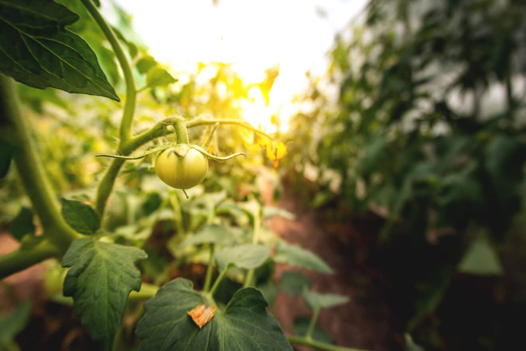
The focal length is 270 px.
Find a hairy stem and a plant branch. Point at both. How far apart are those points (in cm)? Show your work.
Hairy stem: at (253, 241), depth ≈ 17.7 cm
Plant branch: at (225, 122), depth ≈ 12.4 cm
Offset across the image ≈ 6.8 cm
Depth offset = 17.7 - 12.4 = 5.3 cm
Total distance = sqrt(offset across the image^2 + depth offset^2) = sqrt(6.8^2 + 5.3^2) = 8.6 cm
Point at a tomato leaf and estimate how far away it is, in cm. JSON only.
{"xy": [300, 258], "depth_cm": 16.7}
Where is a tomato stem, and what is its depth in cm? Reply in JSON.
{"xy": [209, 270], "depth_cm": 15.1}
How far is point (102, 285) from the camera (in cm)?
10.2
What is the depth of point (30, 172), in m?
0.137
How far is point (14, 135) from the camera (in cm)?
13.1
